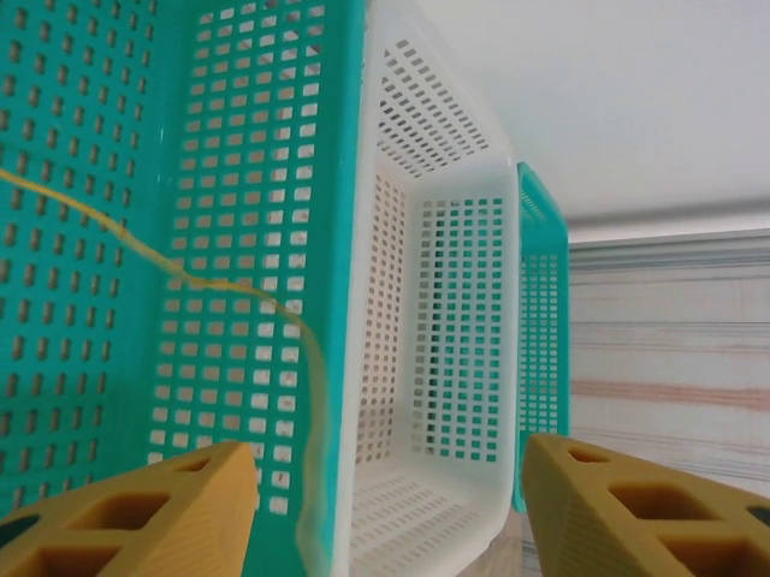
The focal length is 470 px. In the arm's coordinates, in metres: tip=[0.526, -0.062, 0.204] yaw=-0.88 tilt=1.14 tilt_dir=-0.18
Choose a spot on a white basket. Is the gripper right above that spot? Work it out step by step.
White basket: pixel (434, 283)
Going straight down, the gripper lands at: (5, 408)
Gap right in the picture ~ 0.333 m
Gap up in the picture ~ 0.098 m
Picture right, in the arm's axes = (cos(yaw), sin(yaw)) = (cos(-0.88), sin(-0.88)) = (0.637, -0.771)
Picture up, in the arm's axes = (-sin(yaw), cos(yaw)) = (0.771, 0.637)
Move = gap right * picture right + gap up * picture up = 0.333 * (0.637, -0.771) + 0.098 * (0.771, 0.637) = (0.288, -0.194) m
Target = tip + move = (0.526, -0.062) + (0.288, -0.194) = (0.814, -0.256) m
Distance to move = sqrt(0.288**2 + (-0.194)**2) = 0.347 m
Lined up (within 0.02 m)? 0.347 >= 0.02, so no
